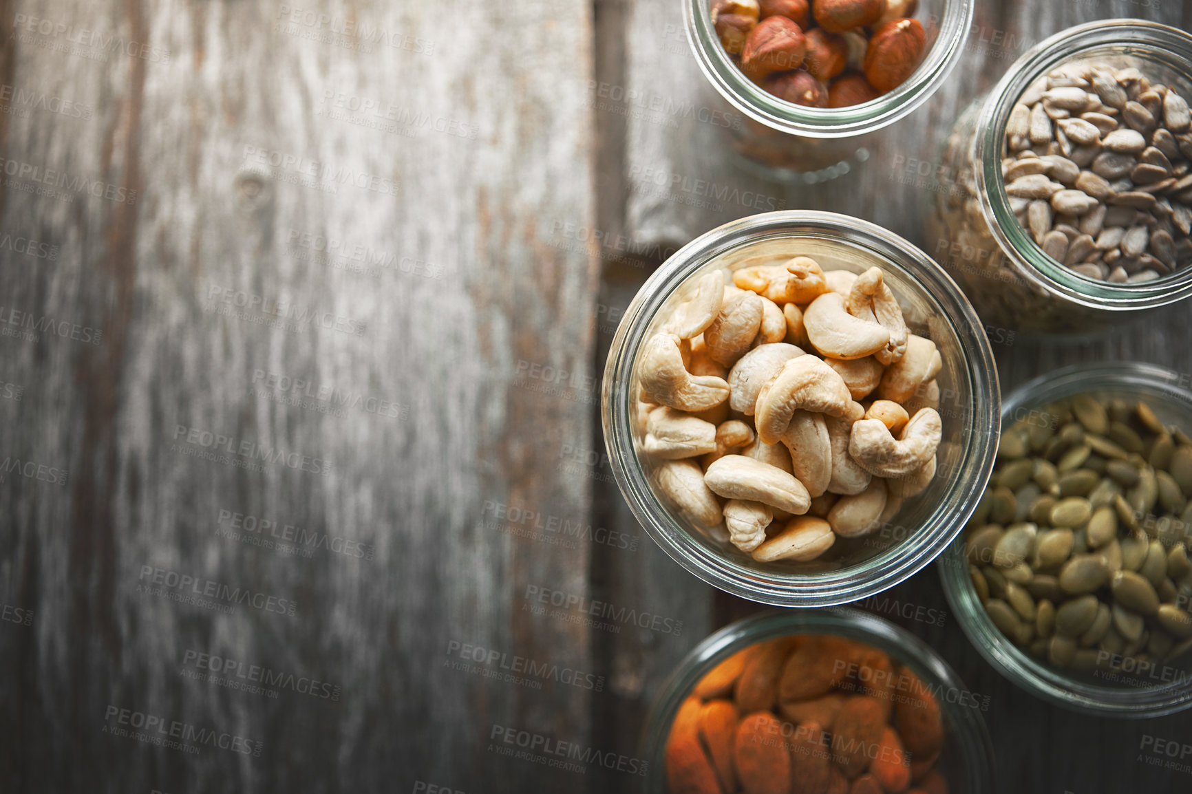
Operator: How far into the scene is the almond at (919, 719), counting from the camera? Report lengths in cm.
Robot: ~25.9 cm.
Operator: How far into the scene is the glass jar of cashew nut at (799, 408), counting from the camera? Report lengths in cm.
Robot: ~20.5 cm.
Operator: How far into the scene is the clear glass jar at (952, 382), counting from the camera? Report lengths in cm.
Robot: ~23.2 cm.
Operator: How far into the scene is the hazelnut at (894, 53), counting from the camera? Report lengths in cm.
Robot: ~23.2 cm.
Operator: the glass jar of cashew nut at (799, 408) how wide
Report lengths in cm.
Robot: ~10.0 cm.
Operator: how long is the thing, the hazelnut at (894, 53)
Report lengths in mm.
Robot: ~21 mm.
